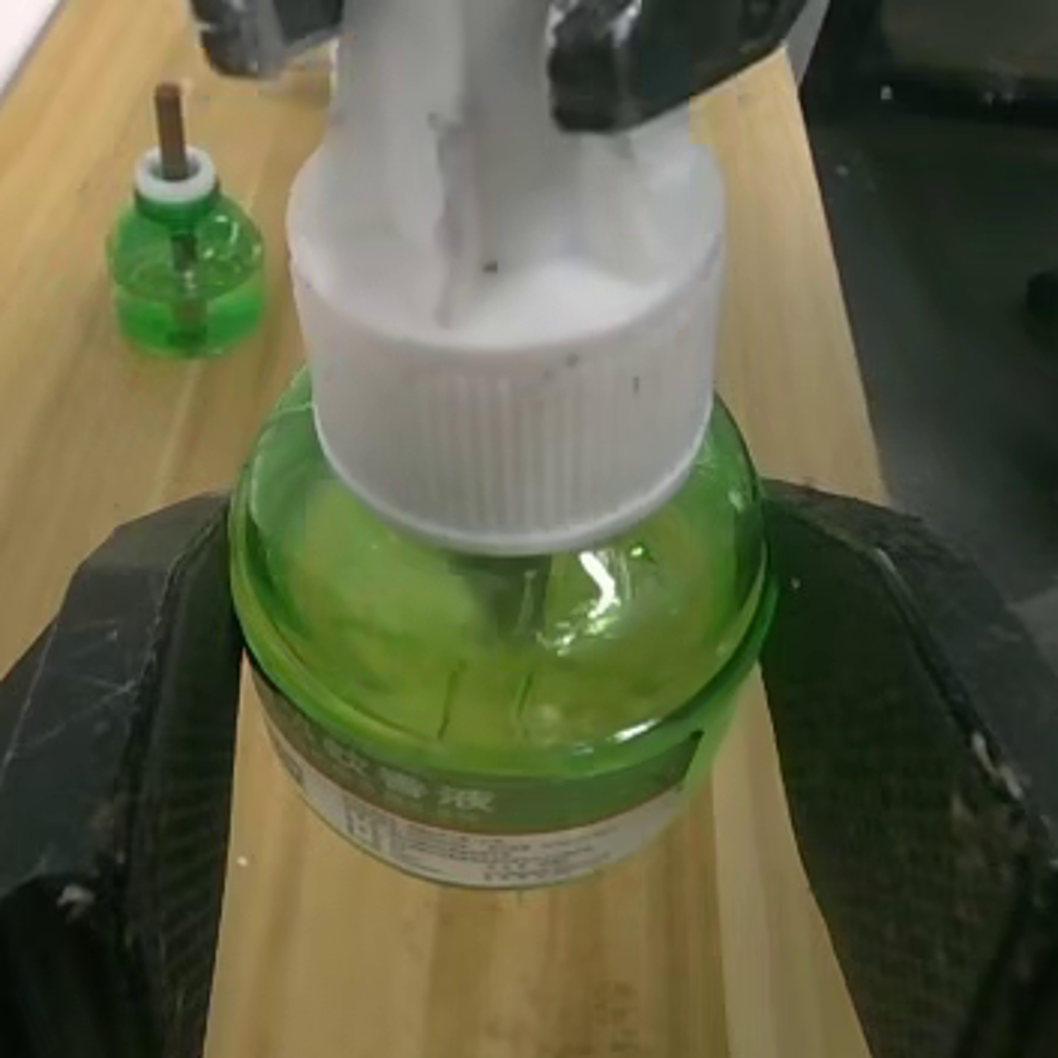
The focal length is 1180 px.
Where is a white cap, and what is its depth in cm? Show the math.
Location: (505, 274)
Edge pixels: (313, 160), (711, 160)
Span in the image = 711 - 313 = 398 px
True span ≈ 2.2 cm
Distance from the camera = focal length · true span / span in the image = 1180 · 2.2 / 398 = 6.5 cm
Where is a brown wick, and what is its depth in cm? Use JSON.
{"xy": [172, 139], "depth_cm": 25.4}
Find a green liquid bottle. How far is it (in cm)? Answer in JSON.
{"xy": [505, 588], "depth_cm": 7.5}
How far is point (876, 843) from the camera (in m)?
0.072
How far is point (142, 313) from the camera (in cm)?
28.0
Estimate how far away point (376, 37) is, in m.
0.060
